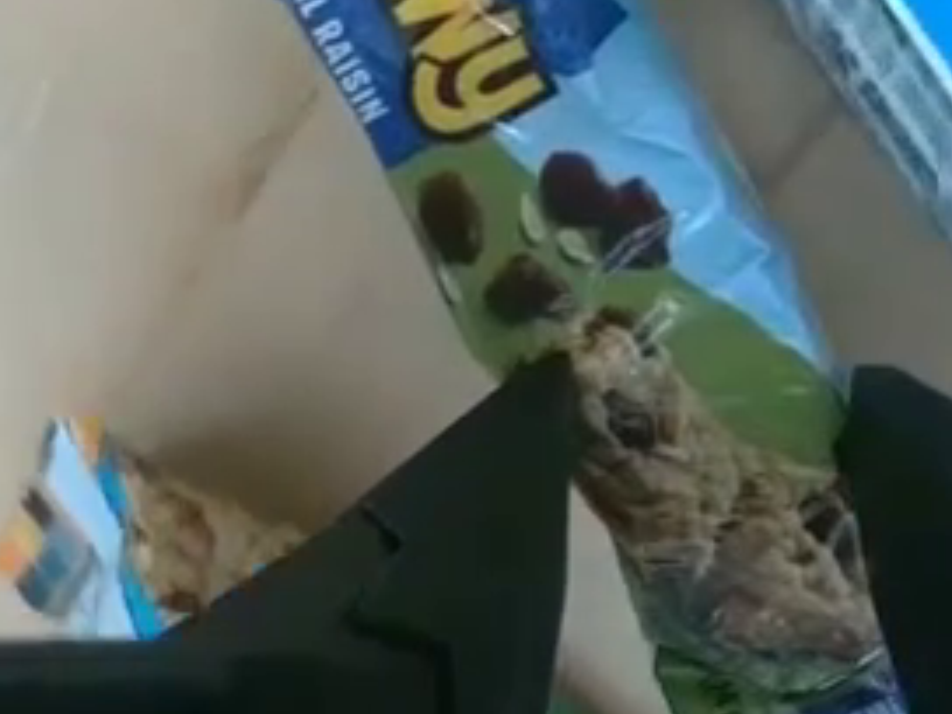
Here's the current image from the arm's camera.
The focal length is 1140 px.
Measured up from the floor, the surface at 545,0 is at 2.0 cm.
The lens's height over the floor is 11.9 cm.
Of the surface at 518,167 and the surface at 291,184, the surface at 518,167 is higher.
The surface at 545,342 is 2.1 cm above the floor.
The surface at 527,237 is 2.1 cm above the floor.
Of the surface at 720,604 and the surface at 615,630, the surface at 720,604 is higher.
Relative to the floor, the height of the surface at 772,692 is 2.3 cm.
